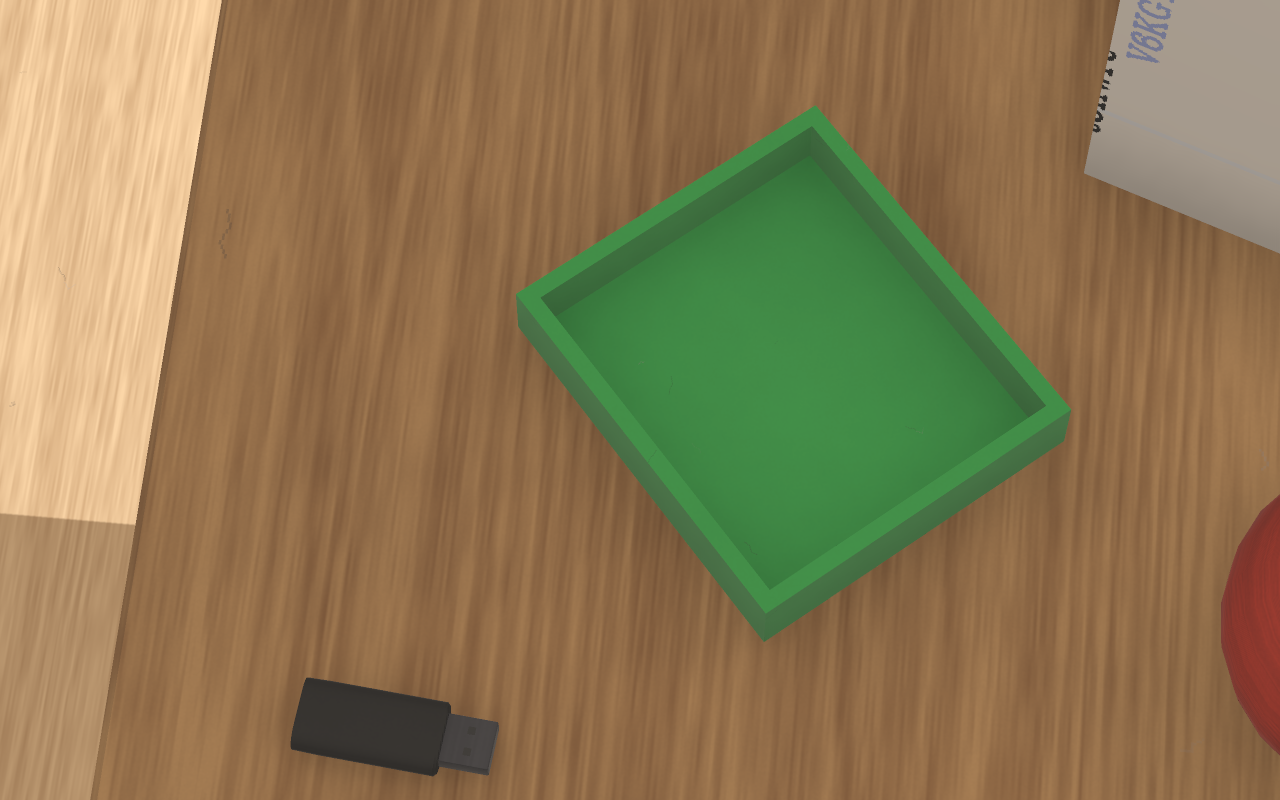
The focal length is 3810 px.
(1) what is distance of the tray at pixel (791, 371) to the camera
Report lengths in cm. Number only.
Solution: 93.0
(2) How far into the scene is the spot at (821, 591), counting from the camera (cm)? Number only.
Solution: 90.0
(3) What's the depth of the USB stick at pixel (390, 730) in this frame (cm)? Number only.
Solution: 88.5
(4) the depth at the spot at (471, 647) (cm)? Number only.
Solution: 90.3
